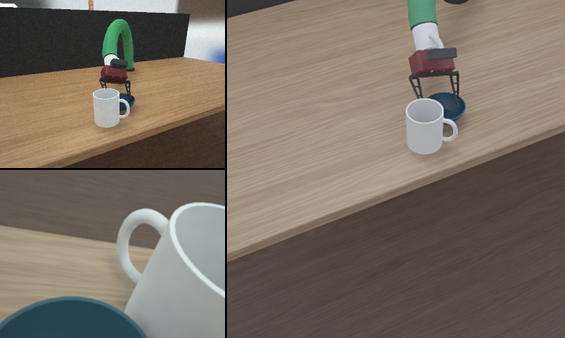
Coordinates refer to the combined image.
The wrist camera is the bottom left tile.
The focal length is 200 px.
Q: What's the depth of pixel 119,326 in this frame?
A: About 5.4 inches.
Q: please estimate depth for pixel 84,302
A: About 5.4 inches.
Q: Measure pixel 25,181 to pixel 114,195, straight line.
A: About 26.6 inches.
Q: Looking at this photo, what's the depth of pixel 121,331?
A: About 5.4 inches.
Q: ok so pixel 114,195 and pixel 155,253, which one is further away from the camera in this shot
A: Pixel 114,195.
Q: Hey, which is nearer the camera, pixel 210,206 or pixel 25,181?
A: Pixel 210,206.
